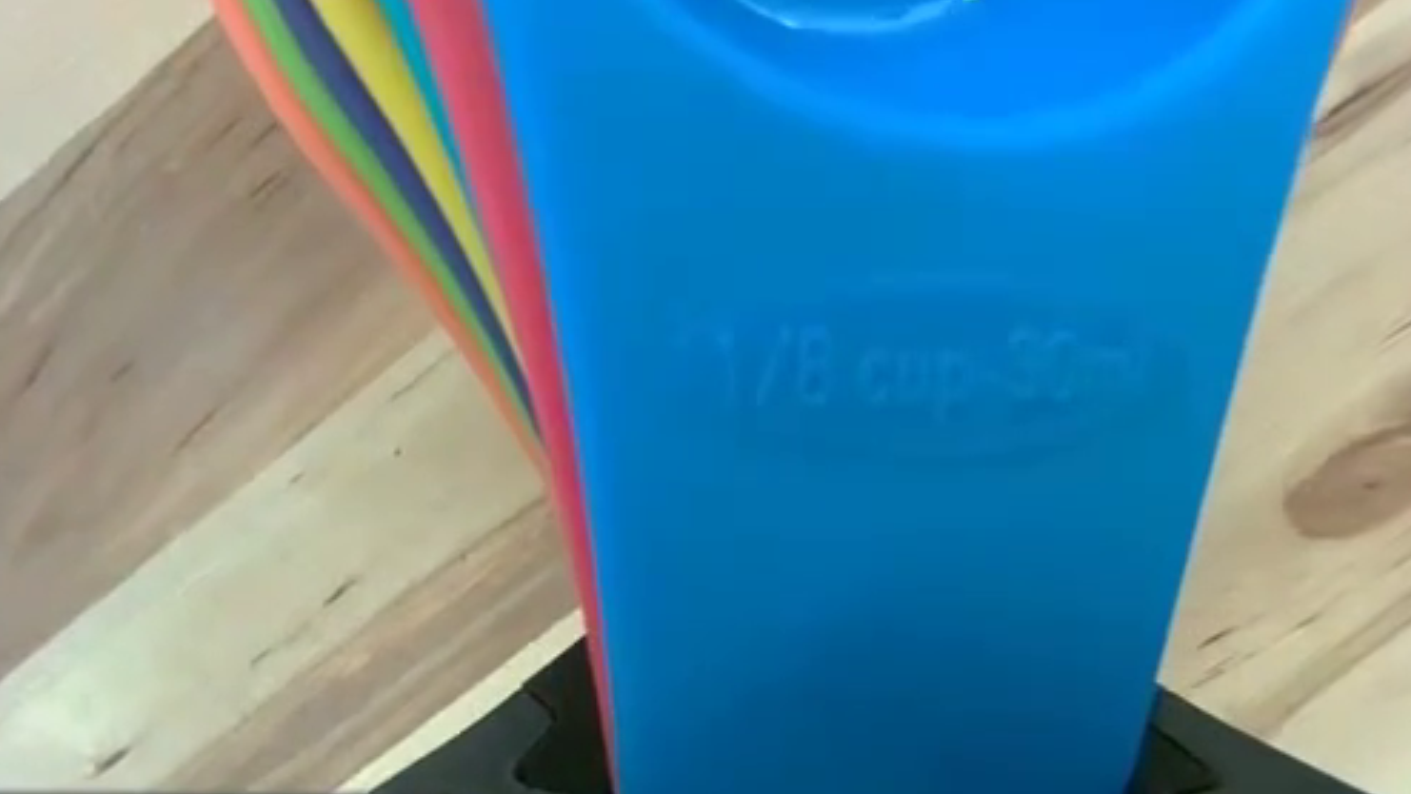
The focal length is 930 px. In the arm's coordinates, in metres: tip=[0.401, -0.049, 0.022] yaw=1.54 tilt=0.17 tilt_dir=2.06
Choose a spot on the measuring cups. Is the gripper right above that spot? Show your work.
Measuring cups: at (932, 478)
Where the gripper would land: (777, 527)
Gap right in the image ≈ -0.007 m, ignoring height (the point only appears right of the landing spot because of the viewpoint)
Gap up in the image ≈ 0.033 m
Image right, in the arm's axes = (cos(yaw), sin(yaw)) = (cos(1.54), sin(1.54)) = (0.031, 1.000)
Image up, in the arm's axes = (-sin(yaw), cos(yaw)) = (-1.000, 0.031)
Move = gap right * image right + gap up * image up = -0.007 * (0.031, 1.000) + 0.033 * (-1.000, 0.031) = (-0.033, -0.006) m
Target = tip + move = (0.401, -0.049) + (-0.033, -0.006) = (0.368, -0.055) m
Length of the move = sqrt((-0.033)^2 + (-0.006)^2) = 0.034 m
Lined up (within 0.02 m)? 0.034 >= 0.02, so no
